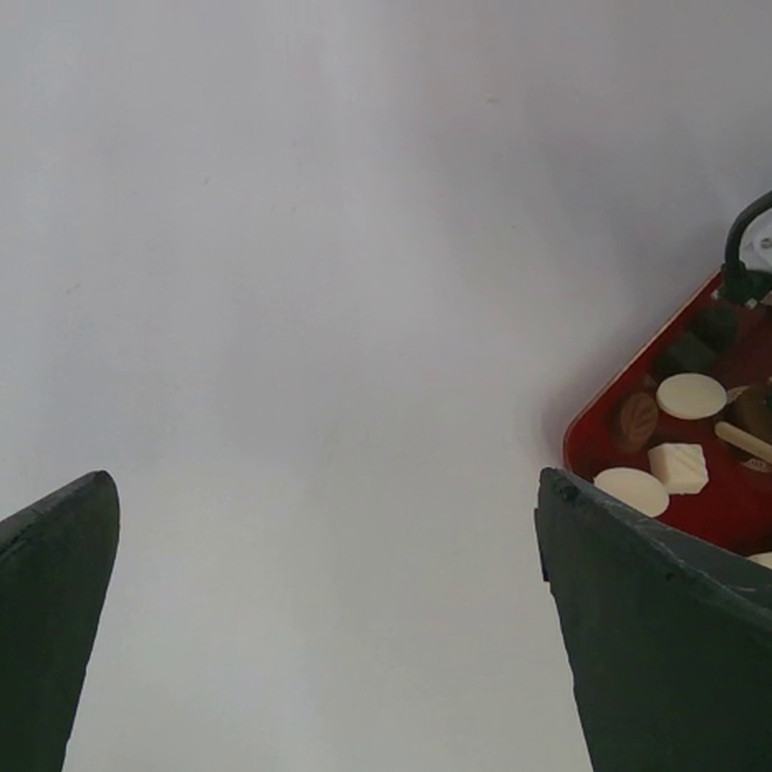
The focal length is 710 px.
| remaining TCP advance to the red tray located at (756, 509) | 12.8 centimeters |
| sideways offset of the red tray from fingertips | right by 24.4 centimeters |
